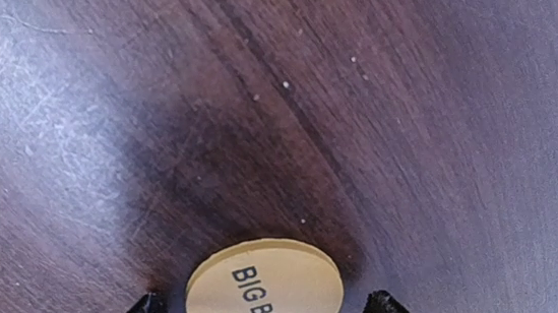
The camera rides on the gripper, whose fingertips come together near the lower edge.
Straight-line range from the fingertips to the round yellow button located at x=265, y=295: 9 millimetres.
